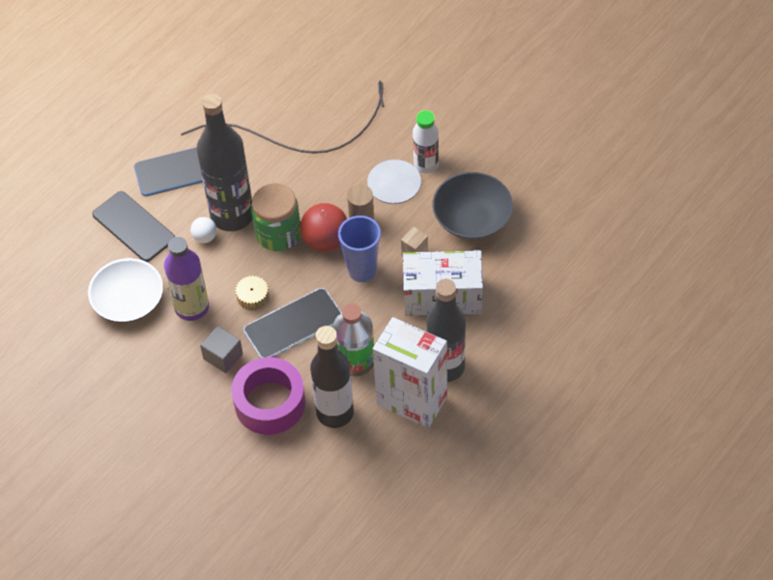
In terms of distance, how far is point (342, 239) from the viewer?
2864 millimetres

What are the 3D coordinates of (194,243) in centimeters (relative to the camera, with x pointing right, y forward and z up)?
(-32.3, 297.5, 7.9)

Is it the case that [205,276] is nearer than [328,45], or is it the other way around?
[205,276]

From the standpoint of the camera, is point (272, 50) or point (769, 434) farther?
point (272, 50)

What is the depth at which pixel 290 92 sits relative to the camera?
314.7 centimetres

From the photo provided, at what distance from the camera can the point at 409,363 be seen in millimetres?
2634

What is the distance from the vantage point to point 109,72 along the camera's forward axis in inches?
125.39

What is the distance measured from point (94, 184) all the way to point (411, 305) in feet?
2.012

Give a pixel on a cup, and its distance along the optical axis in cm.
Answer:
[360,246], 291.8 cm

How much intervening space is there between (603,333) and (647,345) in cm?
7.3

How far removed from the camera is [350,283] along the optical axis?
2.921m

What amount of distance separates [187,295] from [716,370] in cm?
85.1

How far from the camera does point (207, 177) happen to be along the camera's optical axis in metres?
2.872

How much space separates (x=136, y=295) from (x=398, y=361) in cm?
52.1

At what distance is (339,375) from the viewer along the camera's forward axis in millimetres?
2654

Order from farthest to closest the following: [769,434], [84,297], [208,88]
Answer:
[208,88] > [84,297] > [769,434]

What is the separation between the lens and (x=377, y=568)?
264.1 centimetres

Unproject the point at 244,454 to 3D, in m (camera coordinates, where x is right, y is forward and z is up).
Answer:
(-0.220, 2.753, -0.257)
